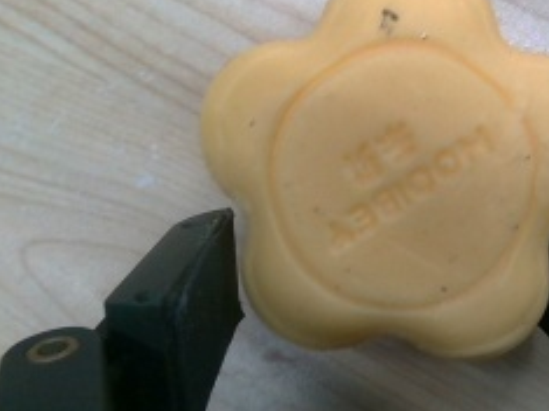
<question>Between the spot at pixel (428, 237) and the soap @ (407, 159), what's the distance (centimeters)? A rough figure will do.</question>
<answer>Approximately 1 centimeter</answer>
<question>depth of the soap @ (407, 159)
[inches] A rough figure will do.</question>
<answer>Approximately 3 inches</answer>
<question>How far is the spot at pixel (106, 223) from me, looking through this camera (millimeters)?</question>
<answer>Approximately 121 millimeters</answer>
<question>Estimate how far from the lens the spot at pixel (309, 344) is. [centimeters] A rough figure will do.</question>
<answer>Approximately 8 centimeters</answer>
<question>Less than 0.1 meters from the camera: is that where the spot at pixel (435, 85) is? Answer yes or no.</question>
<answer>Yes</answer>
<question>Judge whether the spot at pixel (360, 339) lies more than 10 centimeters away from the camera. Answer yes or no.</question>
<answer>No</answer>
